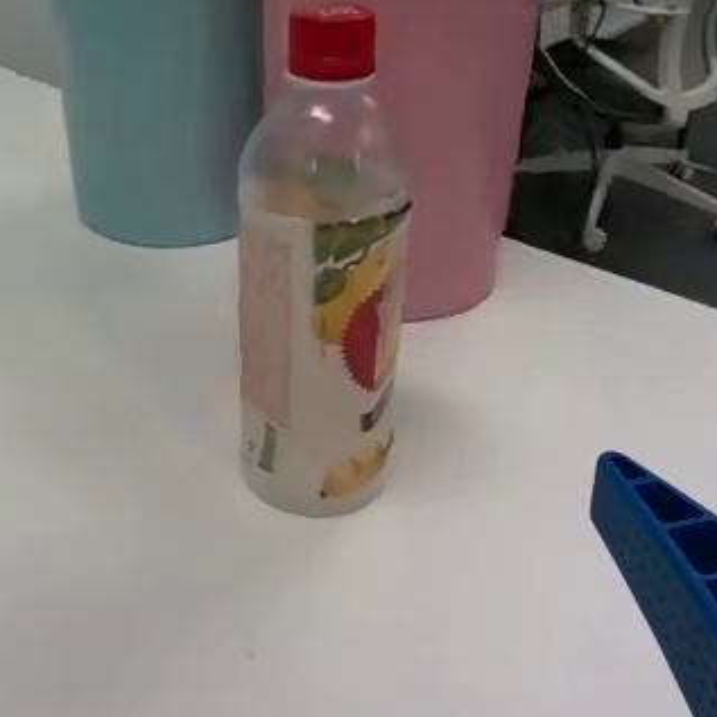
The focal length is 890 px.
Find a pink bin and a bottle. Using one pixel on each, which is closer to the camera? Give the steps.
Pink bin: pixel (417, 84), depth: about 44.5 cm
Bottle: pixel (320, 265), depth: about 32.5 cm
Depths: 32.5 < 44.5
Closer: bottle
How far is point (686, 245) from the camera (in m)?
2.369
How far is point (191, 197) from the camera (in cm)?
58.3
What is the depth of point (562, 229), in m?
2.466
